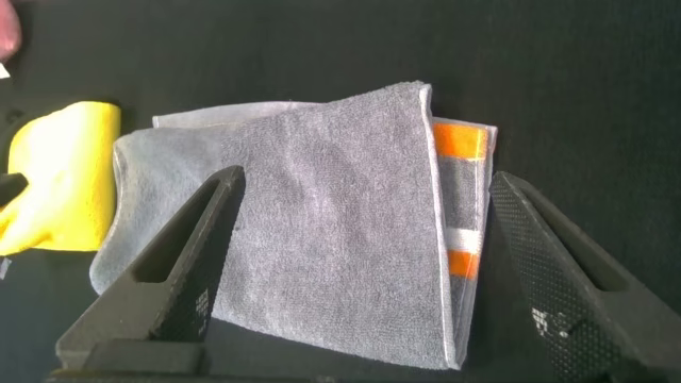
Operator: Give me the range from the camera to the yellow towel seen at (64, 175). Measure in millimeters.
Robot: 337
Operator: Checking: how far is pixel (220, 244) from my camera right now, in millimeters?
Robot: 101
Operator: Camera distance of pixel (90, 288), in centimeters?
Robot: 36.4
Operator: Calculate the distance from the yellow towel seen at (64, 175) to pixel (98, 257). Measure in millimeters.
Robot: 89
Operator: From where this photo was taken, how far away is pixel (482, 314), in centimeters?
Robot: 21.6
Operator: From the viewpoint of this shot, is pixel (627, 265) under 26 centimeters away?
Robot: Yes.
